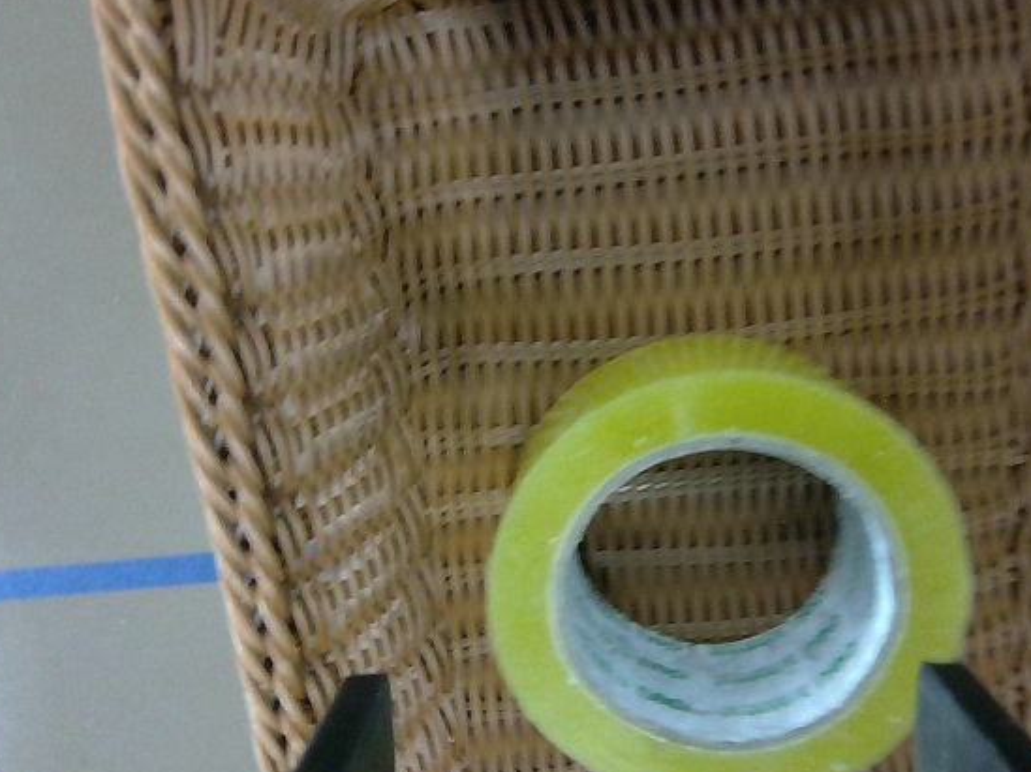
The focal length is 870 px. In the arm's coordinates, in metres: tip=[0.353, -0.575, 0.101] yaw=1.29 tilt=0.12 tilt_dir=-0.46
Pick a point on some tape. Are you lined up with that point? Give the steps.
Tape: pixel (765, 718)
Spot straight below the gripper: (630, 520)
Gap right in the picture ≈ 0.031 m
Gap up in the picture ≈ -0.036 m
Picture right, in the arm's axes = (cos(yaw), sin(yaw)) = (cos(1.29), sin(1.29)) = (0.277, 0.961)
Picture up, in the arm's axes = (-sin(yaw), cos(yaw)) = (-0.961, 0.277)
Move = gap right × picture right + gap up × picture up = 0.031 × (0.277, 0.961) + (-0.036) × (-0.961, 0.277) = (0.043, 0.020) m
Goal = tip + move = (0.353, -0.575) + (0.043, 0.020) = (0.396, -0.555) m
Distance to move = √(0.043² + 0.020²) = 0.047 m
Lined up (within 0.02 m)? 0.047 ≥ 0.02, so no
